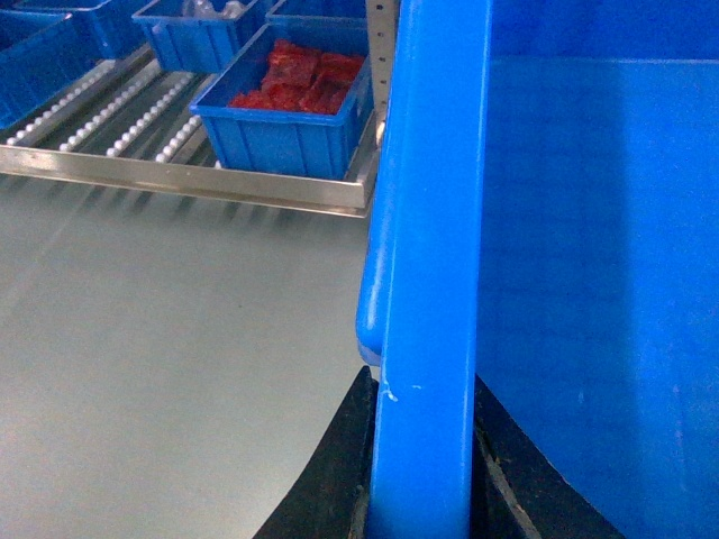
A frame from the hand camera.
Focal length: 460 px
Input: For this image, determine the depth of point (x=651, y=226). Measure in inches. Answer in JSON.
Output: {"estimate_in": 9.5}
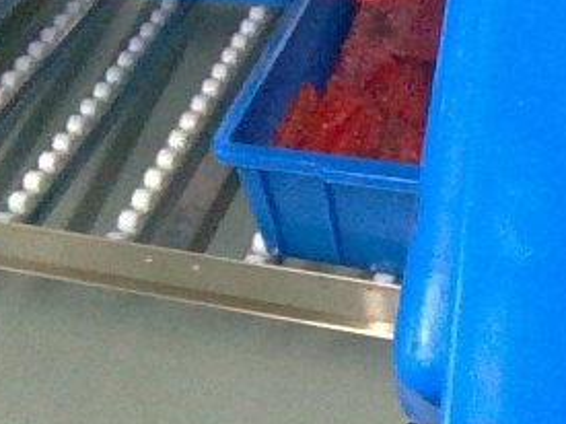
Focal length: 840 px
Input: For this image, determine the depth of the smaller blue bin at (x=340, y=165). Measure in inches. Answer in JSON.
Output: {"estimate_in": 31.4}
